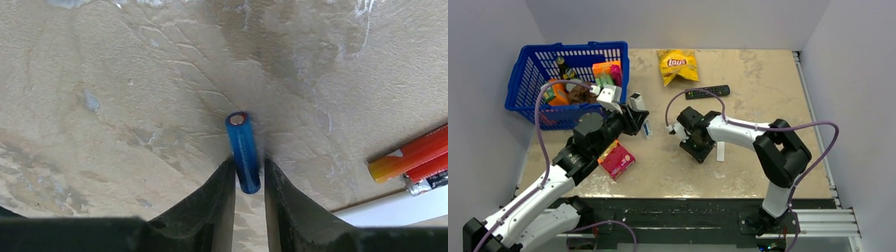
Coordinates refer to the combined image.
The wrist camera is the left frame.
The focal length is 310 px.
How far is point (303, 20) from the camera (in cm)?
10.2
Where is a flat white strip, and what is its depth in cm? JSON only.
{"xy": [418, 205], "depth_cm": 16.2}
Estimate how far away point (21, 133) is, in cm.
13.8
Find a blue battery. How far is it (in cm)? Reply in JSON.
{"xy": [243, 146], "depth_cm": 13.0}
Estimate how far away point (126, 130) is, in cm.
13.6
